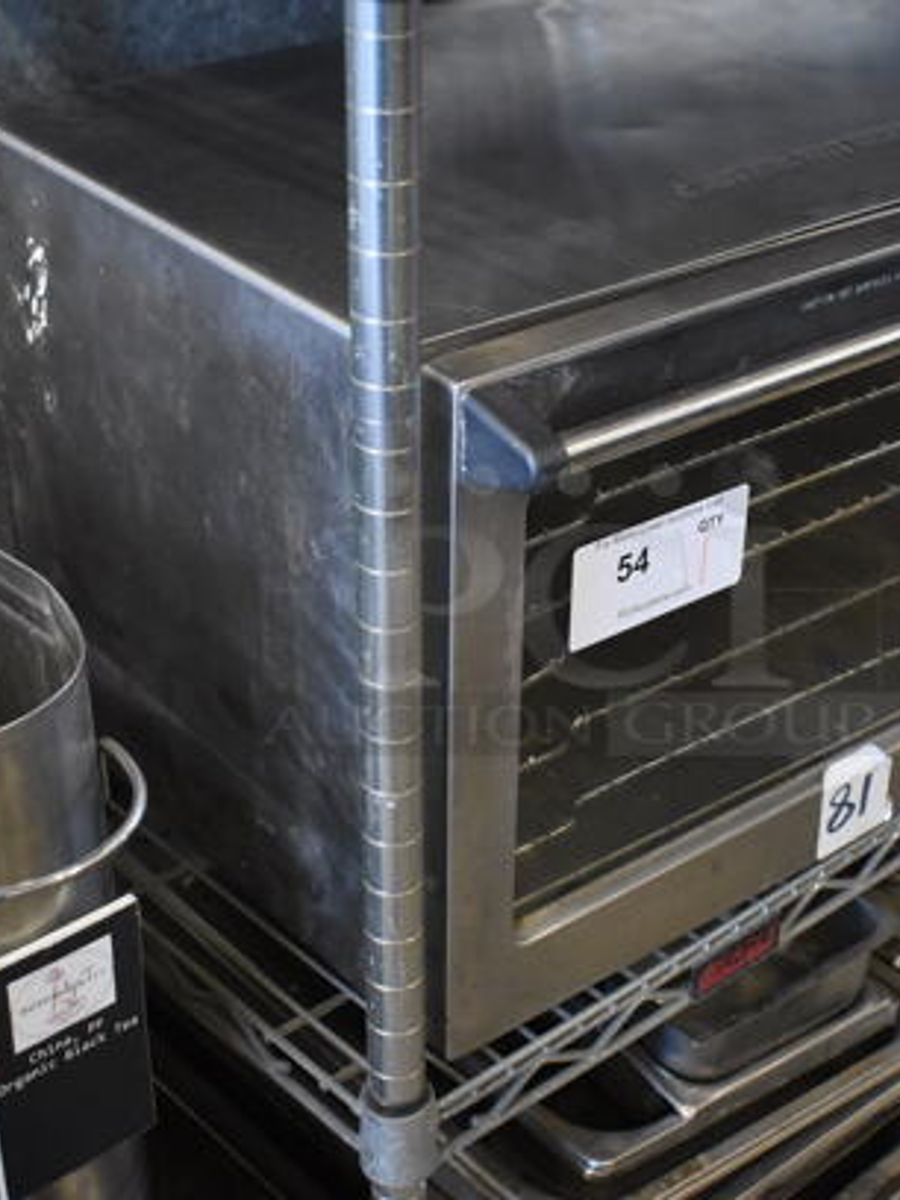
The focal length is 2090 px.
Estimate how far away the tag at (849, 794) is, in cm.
108.9
